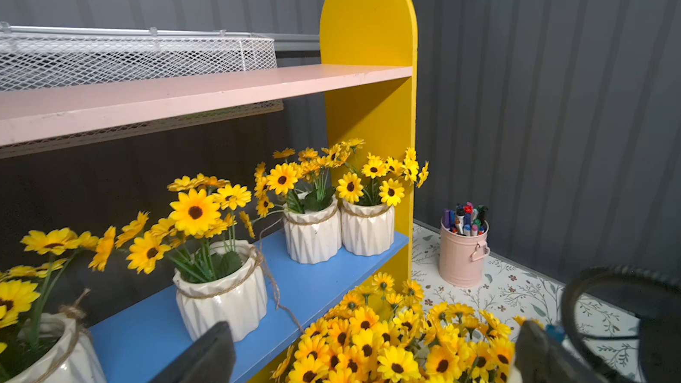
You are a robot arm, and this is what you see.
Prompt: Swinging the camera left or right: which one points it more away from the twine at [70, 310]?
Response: right

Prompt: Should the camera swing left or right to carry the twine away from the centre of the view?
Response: right

